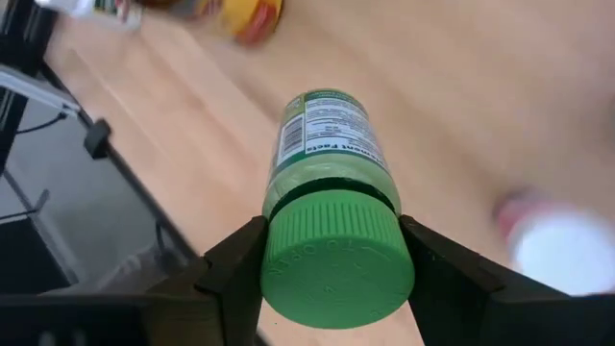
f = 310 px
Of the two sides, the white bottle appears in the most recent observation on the right.
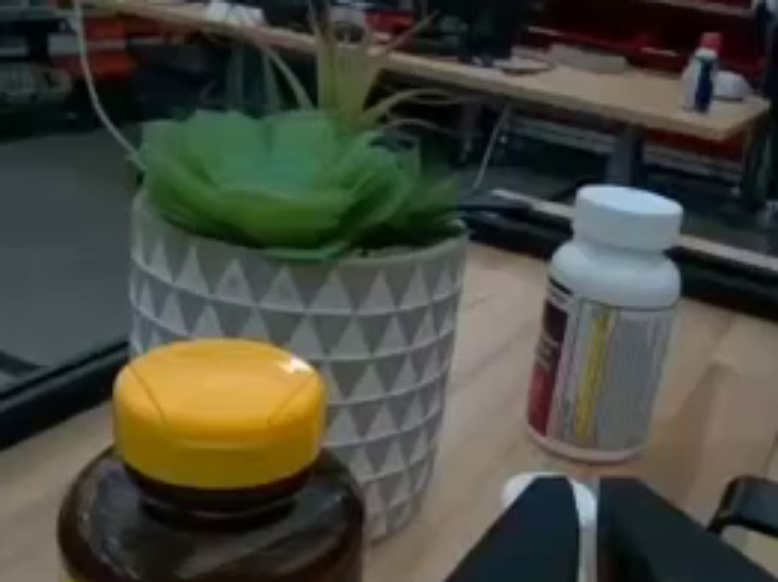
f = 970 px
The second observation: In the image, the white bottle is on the right.
